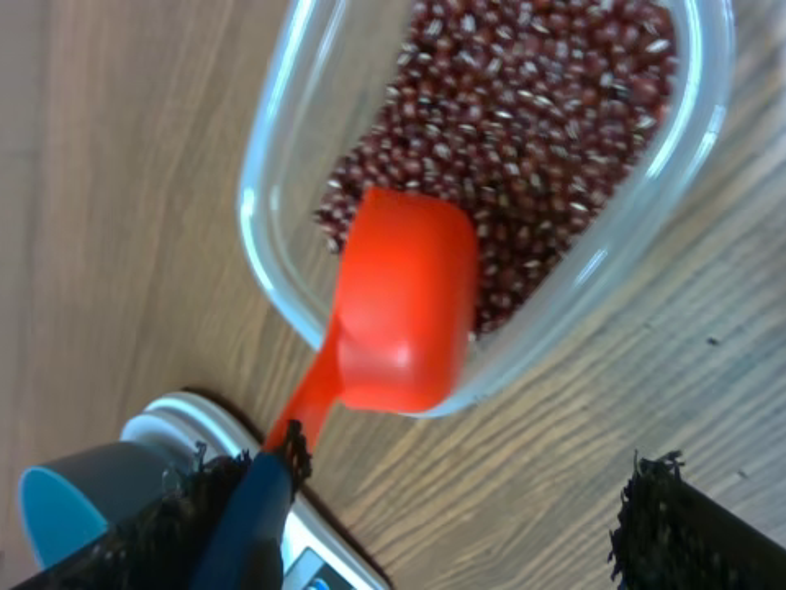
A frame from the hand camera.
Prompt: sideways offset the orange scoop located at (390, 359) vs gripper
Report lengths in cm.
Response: 1.6 centimetres to the left.

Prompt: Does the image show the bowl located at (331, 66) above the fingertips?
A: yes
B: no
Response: A

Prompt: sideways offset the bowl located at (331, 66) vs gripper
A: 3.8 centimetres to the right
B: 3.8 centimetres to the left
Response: B

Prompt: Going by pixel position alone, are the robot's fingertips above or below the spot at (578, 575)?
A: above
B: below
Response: A

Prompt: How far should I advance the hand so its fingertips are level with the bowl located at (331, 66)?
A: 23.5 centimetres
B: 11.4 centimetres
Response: B

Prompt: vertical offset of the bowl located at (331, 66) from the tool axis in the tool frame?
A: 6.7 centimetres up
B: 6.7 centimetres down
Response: A

